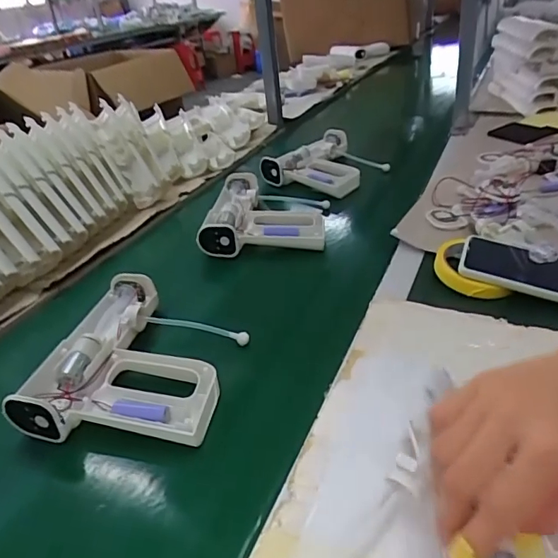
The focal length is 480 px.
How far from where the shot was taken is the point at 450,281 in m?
0.54

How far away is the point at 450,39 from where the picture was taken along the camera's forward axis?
2.39 m

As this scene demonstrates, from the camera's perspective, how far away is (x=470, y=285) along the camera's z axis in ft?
1.72

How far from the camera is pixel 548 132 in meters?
0.92

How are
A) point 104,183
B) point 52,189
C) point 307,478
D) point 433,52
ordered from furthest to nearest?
point 433,52, point 104,183, point 52,189, point 307,478

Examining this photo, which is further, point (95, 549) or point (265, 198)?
point (265, 198)

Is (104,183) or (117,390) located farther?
(104,183)

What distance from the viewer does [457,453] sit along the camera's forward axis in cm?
25.1

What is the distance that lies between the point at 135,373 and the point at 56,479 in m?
0.12

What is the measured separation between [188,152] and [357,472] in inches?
34.65

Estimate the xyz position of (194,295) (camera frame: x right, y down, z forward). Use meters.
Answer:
(-0.128, 0.025, 0.731)

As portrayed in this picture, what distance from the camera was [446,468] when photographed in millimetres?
253

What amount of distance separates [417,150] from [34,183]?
73.2 cm

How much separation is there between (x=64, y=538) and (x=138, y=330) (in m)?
0.21

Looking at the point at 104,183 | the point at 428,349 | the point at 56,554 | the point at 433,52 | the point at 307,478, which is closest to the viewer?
the point at 307,478

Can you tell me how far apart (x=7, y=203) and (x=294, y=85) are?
137.5 cm

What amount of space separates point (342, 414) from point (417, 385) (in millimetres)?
78

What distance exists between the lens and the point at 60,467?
421 mm

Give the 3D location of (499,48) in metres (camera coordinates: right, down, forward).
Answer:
(0.518, -0.541, 1.128)

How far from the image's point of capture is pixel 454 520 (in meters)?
0.25

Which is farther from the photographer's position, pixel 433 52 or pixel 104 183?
pixel 433 52

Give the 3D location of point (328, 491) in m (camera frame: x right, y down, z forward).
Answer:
(0.036, 0.154, 0.348)

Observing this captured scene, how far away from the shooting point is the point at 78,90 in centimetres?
228.2
